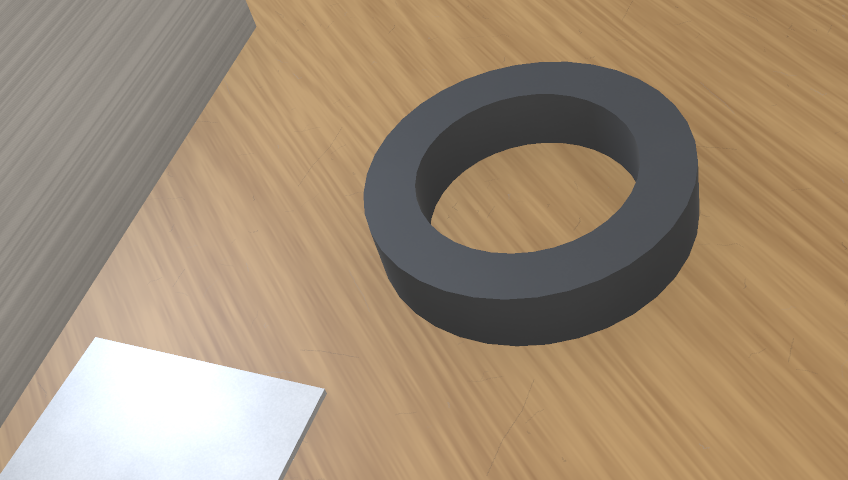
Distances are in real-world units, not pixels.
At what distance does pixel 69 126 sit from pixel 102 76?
2.6 centimetres

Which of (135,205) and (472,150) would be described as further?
(135,205)

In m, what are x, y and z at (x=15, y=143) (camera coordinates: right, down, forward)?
(-0.138, -0.033, 0.341)

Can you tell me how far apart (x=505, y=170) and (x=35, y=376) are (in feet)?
0.607

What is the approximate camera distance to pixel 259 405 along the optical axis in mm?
324

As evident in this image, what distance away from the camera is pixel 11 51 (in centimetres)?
33.6

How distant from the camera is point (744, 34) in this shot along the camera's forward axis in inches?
15.66

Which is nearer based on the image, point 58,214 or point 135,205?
point 58,214

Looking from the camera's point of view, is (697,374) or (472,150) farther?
(472,150)

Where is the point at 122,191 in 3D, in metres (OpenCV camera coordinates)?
(-0.119, -0.019, 0.396)

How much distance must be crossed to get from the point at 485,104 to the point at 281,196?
3.49 inches

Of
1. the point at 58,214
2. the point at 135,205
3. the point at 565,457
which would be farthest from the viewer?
the point at 135,205

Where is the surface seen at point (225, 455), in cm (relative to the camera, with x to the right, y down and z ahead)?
(-6.2, 6.7, 31.4)

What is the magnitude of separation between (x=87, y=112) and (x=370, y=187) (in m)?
0.113

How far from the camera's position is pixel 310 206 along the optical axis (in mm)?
386

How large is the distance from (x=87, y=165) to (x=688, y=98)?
0.744 feet

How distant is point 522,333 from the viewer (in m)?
0.315

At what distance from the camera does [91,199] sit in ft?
1.245

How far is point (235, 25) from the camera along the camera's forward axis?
46.2 centimetres

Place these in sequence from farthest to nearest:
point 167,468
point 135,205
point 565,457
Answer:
1. point 135,205
2. point 167,468
3. point 565,457

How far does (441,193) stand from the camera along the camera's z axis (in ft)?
1.226

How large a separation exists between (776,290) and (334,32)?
238 millimetres

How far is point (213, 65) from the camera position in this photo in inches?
17.63
